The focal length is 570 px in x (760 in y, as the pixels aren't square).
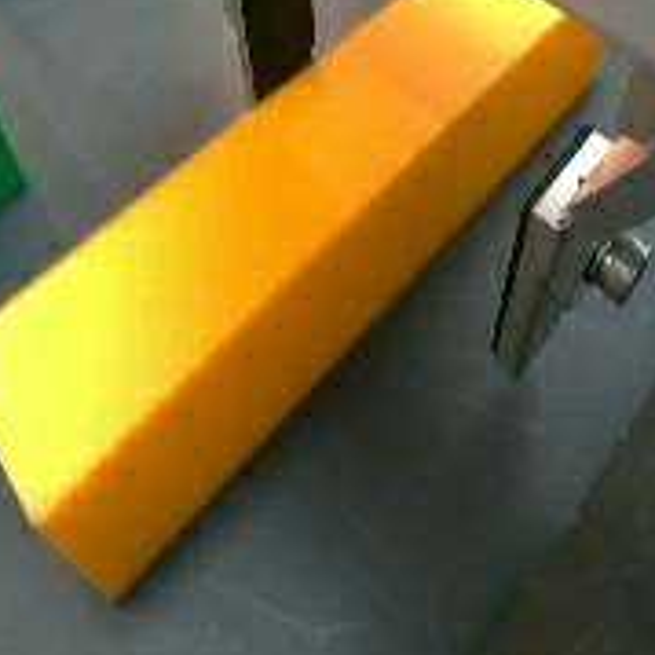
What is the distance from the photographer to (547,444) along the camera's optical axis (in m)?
0.138

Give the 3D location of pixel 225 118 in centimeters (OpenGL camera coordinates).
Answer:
(-3.5, 5.4, -19.8)

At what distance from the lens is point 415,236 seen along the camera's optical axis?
0.149 metres

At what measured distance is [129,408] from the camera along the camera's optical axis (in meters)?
0.106

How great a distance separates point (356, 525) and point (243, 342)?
0.043m

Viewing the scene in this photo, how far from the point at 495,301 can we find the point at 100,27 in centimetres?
17.2

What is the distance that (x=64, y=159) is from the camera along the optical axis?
19.3 centimetres

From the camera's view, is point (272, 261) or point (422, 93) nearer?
point (272, 261)

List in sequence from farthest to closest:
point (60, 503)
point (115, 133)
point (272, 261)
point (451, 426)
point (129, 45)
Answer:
point (129, 45) → point (115, 133) → point (451, 426) → point (272, 261) → point (60, 503)

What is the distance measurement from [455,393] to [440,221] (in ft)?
0.119

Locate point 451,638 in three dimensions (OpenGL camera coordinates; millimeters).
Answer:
(26, -50, -120)

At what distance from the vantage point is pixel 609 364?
14.7 centimetres

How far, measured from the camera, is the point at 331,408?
0.478 feet

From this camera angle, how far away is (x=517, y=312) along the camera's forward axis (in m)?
0.115

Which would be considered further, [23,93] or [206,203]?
[23,93]

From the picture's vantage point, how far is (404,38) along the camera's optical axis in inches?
6.02

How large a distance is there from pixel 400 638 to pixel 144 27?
0.632 ft

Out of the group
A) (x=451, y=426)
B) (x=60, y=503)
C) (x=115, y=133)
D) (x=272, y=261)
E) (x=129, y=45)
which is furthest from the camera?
(x=129, y=45)

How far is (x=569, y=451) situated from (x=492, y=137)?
6.7 cm

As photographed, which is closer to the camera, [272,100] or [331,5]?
[272,100]

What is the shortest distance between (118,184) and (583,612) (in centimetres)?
16.0

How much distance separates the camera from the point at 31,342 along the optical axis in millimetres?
114

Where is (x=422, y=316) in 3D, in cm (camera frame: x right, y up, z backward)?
(2.6, 0.2, -15.7)
